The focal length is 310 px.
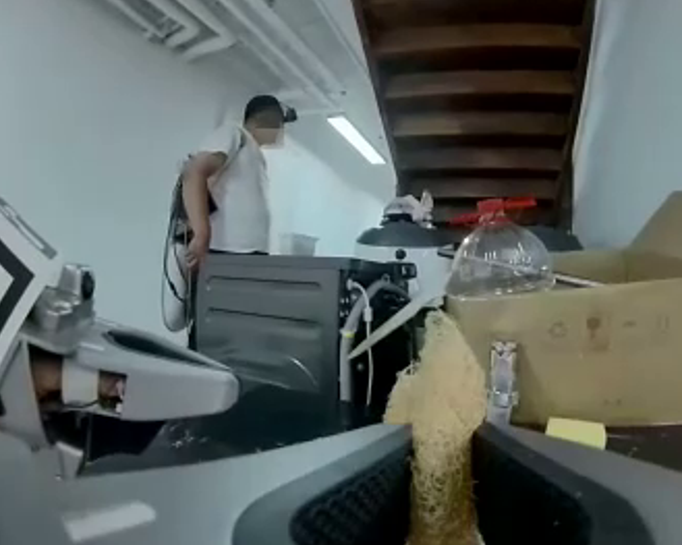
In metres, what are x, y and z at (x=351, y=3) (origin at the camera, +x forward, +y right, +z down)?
(1.385, -0.048, -1.399)

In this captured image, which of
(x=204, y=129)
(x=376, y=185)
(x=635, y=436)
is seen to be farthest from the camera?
(x=376, y=185)

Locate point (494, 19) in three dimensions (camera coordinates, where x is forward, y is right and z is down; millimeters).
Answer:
(1244, 700, -1362)

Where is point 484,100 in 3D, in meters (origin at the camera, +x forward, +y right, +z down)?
(1.575, 0.783, -1.040)

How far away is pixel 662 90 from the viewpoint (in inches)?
23.45

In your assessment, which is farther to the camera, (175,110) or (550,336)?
(175,110)

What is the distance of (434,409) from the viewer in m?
0.093

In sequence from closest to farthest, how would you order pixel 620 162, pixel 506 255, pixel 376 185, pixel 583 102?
pixel 506 255 < pixel 620 162 < pixel 583 102 < pixel 376 185

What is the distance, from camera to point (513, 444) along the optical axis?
2.88 inches

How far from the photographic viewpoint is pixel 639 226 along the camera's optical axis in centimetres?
82.8

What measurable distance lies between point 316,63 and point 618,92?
2.083m

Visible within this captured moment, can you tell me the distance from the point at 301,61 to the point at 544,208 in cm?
217.8

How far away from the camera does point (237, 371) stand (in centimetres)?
93.3

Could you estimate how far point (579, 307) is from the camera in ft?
1.281

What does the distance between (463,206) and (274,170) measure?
1.874 metres

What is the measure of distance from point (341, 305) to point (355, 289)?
6.0 cm

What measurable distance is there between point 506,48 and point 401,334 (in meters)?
1.539

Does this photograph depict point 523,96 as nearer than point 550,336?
No

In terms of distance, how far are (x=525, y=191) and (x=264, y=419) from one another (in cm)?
214.9

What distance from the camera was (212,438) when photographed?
46.7cm

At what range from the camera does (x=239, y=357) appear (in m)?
0.928

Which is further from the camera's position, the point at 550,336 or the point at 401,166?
the point at 401,166

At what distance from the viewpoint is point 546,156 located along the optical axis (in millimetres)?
1665
